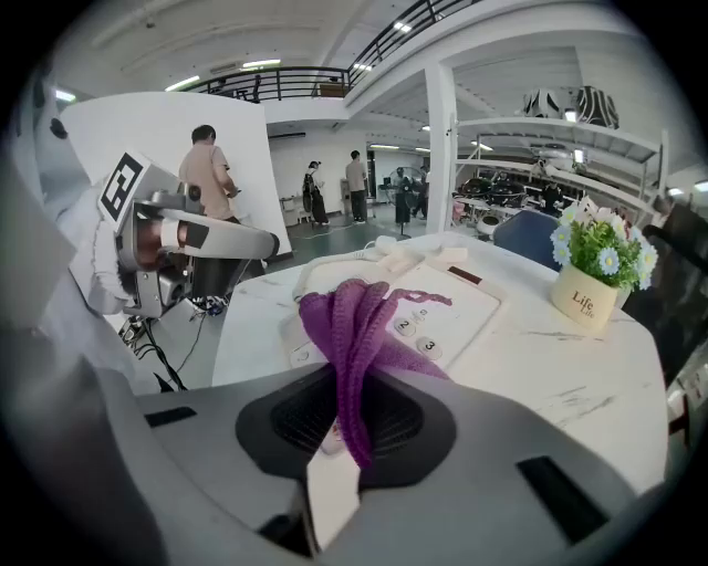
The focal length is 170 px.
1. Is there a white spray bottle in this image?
no
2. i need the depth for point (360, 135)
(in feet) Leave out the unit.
13.2
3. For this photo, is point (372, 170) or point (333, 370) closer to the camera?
point (333, 370)
